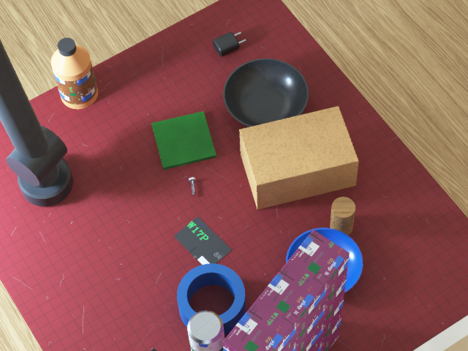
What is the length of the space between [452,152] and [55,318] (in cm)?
119.1

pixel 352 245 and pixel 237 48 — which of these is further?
pixel 237 48

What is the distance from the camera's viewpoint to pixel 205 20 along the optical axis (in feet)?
6.97

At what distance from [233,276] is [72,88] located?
450 mm

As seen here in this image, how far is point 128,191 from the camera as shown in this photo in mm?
1946

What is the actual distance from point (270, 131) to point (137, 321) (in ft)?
1.25

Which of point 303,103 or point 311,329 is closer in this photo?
point 311,329

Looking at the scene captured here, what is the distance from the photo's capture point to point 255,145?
1.89 metres

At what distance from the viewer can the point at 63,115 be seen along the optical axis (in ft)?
6.65

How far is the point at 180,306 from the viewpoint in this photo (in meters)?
1.78

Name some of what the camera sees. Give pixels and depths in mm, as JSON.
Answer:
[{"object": "cylinder", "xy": [343, 215], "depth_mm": 1832}, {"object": "tile", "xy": [183, 140], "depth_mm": 1984}]

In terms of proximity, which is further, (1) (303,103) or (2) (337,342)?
(1) (303,103)

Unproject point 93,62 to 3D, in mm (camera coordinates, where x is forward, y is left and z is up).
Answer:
(2834, 348, 281)

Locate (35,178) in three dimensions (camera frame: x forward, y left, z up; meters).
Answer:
(1.845, 0.321, -0.004)

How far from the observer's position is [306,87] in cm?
199.1

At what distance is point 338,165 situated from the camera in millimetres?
1862

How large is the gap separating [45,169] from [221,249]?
31.5cm

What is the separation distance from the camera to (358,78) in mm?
2784
